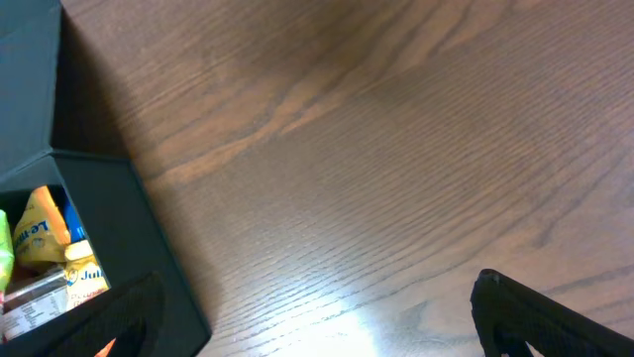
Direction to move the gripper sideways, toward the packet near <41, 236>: left.
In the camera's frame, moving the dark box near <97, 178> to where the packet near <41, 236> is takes 4.9cm left, 4.6cm down and 0.5cm forward.
